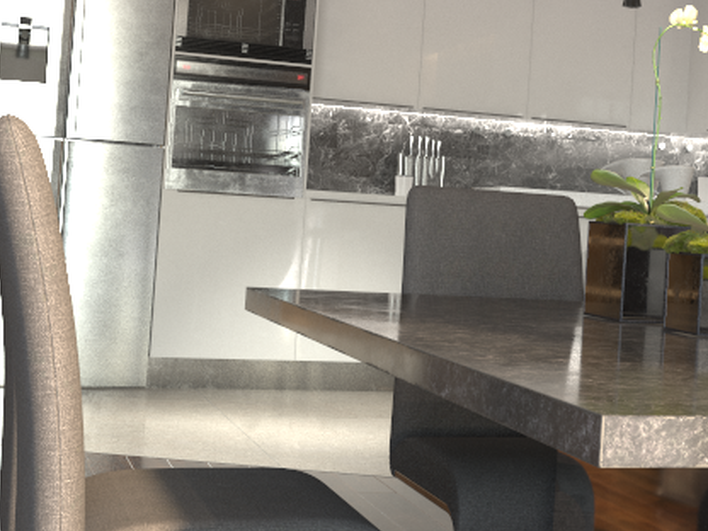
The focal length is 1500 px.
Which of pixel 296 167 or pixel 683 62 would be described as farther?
pixel 683 62

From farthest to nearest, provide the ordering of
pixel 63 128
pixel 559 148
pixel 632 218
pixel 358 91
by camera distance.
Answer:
pixel 559 148 > pixel 358 91 > pixel 63 128 > pixel 632 218

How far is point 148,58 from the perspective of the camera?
7363 millimetres

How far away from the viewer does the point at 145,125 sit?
7.37m

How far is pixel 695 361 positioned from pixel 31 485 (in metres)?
0.71

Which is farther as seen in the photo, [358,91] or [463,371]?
[358,91]

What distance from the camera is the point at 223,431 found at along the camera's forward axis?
20.2ft

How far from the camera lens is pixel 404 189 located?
313 inches

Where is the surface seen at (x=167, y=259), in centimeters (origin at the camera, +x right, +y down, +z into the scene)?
(-88, -3, 743)

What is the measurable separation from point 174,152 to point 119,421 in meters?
1.60

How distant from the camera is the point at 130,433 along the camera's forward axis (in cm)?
601

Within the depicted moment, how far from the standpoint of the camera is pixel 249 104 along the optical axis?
7.47 metres

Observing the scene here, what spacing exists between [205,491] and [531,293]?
3.39 ft

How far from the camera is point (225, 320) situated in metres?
7.50

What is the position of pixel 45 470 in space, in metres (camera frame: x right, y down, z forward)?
(-0.25, 0.17, 1.29)

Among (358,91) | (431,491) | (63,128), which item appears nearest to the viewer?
(431,491)

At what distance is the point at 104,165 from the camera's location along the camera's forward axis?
733 centimetres

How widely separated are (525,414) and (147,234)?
6.23 meters

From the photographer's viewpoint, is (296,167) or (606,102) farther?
(606,102)

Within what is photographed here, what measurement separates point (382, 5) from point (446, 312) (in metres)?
5.78

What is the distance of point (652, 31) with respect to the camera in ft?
27.0

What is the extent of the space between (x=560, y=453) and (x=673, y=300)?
44 cm

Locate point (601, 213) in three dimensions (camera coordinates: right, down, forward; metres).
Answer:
(0.38, -0.08, 2.29)
